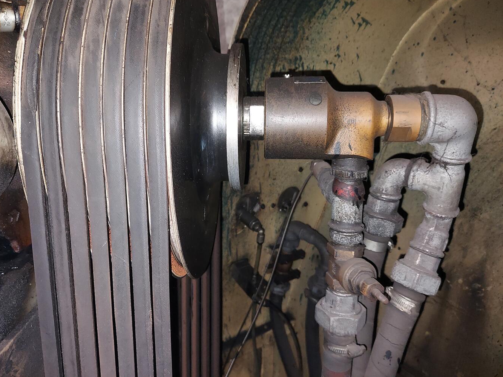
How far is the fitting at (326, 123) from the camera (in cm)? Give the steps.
Edges: (265, 118), (389, 118)
True span ≈ 12.6 cm
Span in the image = 389 − 265 = 124 px
Focal length ≈ 410 px
Distance from the camera = focal length × true span ÷ span in the image = 410 × 12.6 ÷ 124 = 41.7 cm
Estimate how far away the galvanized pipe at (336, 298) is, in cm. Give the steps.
Edges: (331, 166), (336, 376)
True span ≈ 22.0 cm
Span in the image = √((336 − 331)² + (376 − 166)²) = 210 px
Distance from the camera = focal length × true span ÷ span in the image = 410 × 22.0 ÷ 210 = 43.0 cm
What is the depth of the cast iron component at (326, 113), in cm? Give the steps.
Edges: (265, 118), (389, 118)
True span ≈ 12.6 cm
Span in the image = 389 − 265 = 124 px
Distance from the camera = focal length × true span ÷ span in the image = 410 × 12.6 ÷ 124 = 41.7 cm
